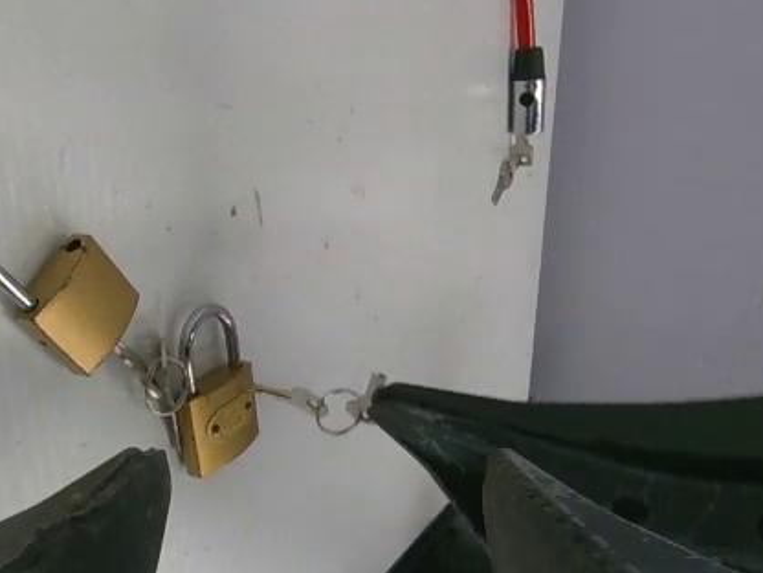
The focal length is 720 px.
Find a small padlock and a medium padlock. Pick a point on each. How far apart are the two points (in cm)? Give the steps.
Small padlock: at (87, 303), depth ≈ 19.4 cm
Medium padlock: at (217, 417), depth ≈ 25.4 cm
Gap in the image plane ≈ 4.3 cm
Depth gap = 25.4 - 19.4 = 6.0 cm
Distance = √(gap in the image plane² + depth gap²) = √(4.3² + 6.0²) = 7.4 cm
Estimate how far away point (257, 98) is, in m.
0.265
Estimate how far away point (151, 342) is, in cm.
23.6
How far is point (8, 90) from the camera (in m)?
0.176
